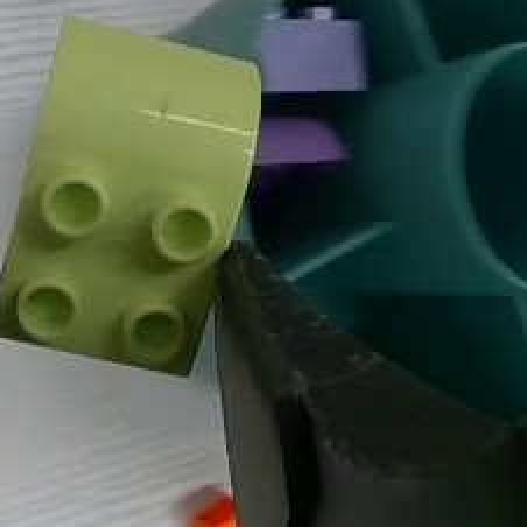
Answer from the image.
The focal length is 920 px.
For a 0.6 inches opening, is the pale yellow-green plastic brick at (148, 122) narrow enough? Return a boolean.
false
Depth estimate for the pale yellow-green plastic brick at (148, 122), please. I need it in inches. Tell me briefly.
Approximately 5.3 inches.
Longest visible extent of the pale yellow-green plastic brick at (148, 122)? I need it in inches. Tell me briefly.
I'd say 2.0 inches.
